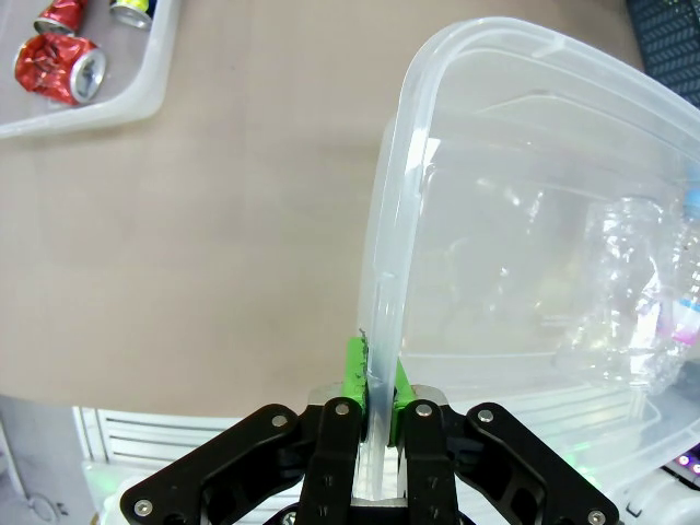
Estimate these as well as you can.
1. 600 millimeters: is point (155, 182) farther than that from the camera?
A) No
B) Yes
A
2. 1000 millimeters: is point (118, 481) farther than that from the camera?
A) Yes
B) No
B
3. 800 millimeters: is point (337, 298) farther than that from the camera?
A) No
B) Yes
A
